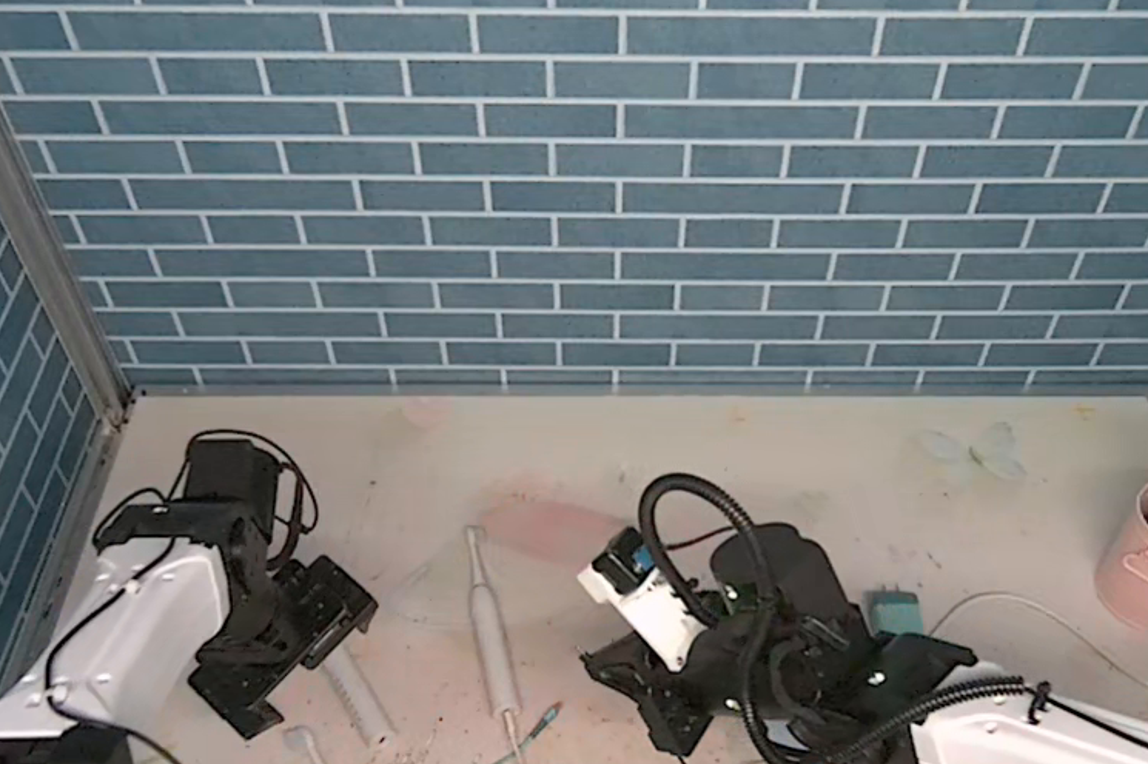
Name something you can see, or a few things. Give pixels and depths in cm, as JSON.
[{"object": "pink pen holder cup", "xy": [1142, 581], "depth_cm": 100.2}]
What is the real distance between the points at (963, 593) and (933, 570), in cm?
3.8
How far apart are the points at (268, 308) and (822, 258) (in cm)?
57.5
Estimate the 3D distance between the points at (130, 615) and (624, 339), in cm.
73.6
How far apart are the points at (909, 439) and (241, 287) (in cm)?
72.3
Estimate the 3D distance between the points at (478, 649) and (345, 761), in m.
0.149
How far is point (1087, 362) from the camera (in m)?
1.252
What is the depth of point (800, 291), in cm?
116.9
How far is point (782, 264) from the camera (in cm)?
113.9
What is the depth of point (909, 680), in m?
0.633
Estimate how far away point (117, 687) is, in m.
0.524
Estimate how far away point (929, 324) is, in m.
1.211
